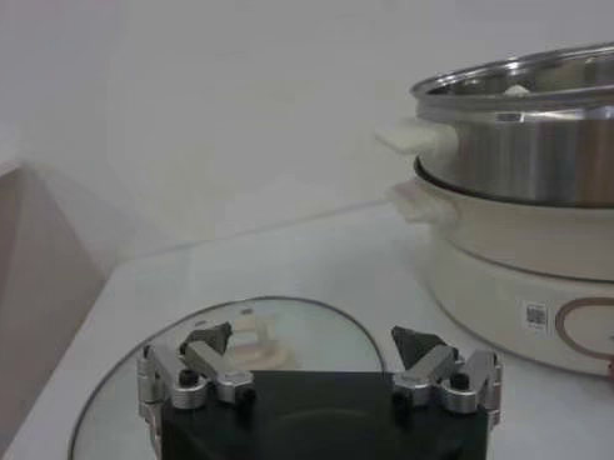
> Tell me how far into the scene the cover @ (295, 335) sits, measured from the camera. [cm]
Approximately 43.9 cm.
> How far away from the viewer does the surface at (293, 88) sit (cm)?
Approximately 62.4 cm.
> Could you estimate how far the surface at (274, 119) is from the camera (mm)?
Approximately 639 mm.
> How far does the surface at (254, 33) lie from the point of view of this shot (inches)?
Approximately 23.2 in.
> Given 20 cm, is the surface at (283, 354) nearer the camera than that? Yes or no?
No.
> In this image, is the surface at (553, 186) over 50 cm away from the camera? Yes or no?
No.
